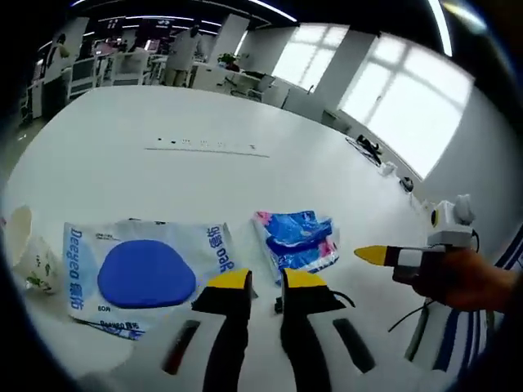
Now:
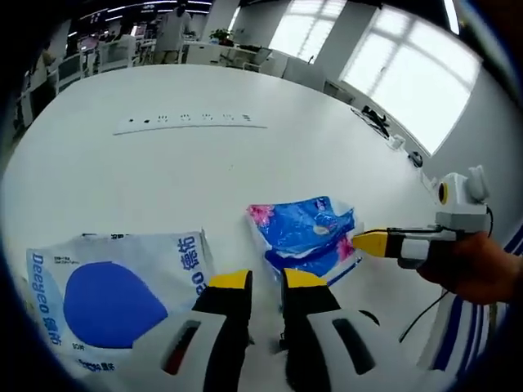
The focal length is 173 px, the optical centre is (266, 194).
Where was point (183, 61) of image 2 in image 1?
[191, 82]
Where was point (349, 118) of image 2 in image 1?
[341, 148]
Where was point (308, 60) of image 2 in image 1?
[308, 89]
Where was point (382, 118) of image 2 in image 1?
[375, 147]
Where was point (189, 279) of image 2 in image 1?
[214, 254]
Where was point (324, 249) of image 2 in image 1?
[309, 245]
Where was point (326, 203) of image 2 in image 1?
[311, 216]
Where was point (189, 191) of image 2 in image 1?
[212, 199]
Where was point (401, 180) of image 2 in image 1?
[390, 203]
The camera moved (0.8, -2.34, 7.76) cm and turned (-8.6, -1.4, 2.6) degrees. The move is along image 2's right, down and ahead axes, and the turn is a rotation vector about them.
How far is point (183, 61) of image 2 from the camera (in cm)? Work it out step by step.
Match in image 1: (191, 82)
Lens distortion: too large to triangulate
Estimated depth ~ 182.4 cm
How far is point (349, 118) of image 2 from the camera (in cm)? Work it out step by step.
Match in image 1: (341, 148)
Lens distortion: too large to triangulate
Estimated depth ~ 75.2 cm
